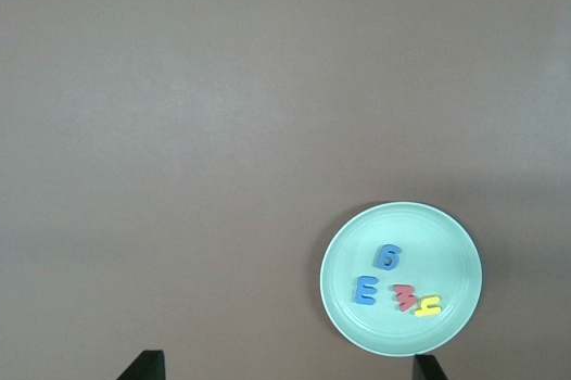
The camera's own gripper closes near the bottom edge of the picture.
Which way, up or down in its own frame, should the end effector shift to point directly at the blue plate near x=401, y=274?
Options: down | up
down
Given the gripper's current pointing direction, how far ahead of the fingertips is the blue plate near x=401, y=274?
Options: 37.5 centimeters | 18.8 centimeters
37.5 centimeters
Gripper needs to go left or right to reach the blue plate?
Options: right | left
right
